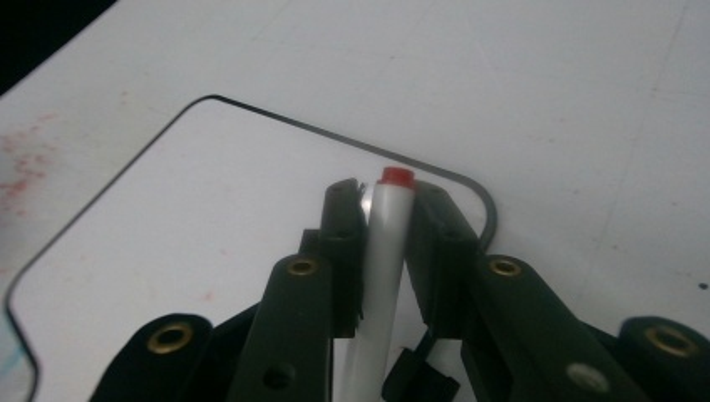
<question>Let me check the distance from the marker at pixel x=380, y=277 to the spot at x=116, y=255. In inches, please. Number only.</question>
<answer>6.1</answer>
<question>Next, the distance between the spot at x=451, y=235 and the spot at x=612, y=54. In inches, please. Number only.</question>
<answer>5.6</answer>
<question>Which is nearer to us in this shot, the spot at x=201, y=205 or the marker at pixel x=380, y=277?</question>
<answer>marker at pixel x=380, y=277</answer>
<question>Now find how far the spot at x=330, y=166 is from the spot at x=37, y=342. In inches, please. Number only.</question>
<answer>6.1</answer>
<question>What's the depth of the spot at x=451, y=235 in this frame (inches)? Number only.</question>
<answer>3.0</answer>
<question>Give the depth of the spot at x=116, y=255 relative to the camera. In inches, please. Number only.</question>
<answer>7.1</answer>
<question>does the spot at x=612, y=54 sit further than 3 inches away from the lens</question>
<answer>Yep.</answer>
